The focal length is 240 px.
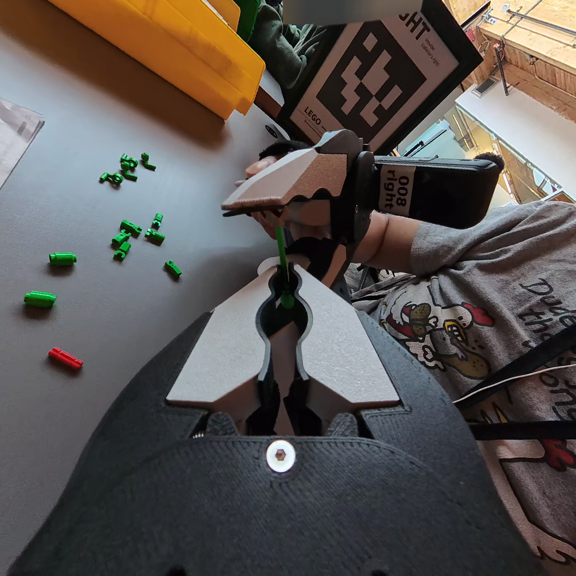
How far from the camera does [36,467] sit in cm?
10.4

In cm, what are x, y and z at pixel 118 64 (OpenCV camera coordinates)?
(-20.1, -26.5, 28.7)

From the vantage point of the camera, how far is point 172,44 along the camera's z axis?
0.306 meters

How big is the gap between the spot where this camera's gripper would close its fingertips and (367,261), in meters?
0.308

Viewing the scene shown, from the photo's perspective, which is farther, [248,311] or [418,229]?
[418,229]

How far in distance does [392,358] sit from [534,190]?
6793 mm

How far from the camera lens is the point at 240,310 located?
3.82 inches

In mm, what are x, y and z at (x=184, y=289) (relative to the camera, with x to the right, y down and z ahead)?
(-84, 1, 196)

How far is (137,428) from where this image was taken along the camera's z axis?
0.193ft

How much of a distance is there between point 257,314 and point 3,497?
0.124 meters

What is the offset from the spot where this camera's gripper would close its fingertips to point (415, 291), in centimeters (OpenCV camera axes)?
(18.7, 1.9, 20.0)

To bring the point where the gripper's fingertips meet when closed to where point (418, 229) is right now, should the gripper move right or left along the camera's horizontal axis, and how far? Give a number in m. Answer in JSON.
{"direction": "right", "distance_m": 0.198}

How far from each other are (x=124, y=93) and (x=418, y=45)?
49.4 centimetres

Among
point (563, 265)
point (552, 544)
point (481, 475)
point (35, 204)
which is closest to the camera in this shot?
point (481, 475)

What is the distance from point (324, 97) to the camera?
0.517m

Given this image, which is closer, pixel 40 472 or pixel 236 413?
pixel 236 413

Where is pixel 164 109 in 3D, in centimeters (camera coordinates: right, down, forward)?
(-15.5, -22.6, 30.5)

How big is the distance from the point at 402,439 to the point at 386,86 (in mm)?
625

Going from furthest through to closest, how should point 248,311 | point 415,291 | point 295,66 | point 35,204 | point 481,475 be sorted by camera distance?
point 295,66 > point 415,291 > point 35,204 > point 248,311 > point 481,475

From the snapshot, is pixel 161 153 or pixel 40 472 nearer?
pixel 40 472

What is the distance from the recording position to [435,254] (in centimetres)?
33.8

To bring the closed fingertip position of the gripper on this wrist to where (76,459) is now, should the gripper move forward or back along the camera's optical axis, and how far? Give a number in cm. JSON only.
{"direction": "back", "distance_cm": 4.0}

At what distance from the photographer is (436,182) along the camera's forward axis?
0.176 meters

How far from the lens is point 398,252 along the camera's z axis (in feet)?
1.255

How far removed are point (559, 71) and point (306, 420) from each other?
711.9cm

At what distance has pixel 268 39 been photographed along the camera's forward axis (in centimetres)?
69.1

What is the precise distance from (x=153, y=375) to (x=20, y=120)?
236 millimetres
